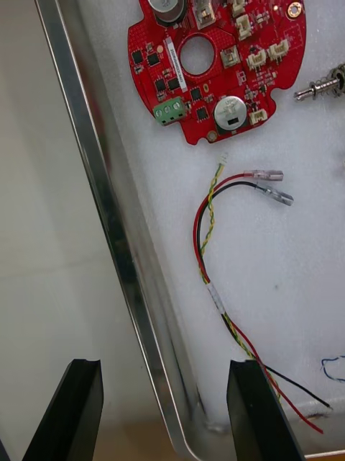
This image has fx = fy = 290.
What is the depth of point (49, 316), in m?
0.206
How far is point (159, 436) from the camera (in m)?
0.227
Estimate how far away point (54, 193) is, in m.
0.183
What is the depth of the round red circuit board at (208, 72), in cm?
15.3
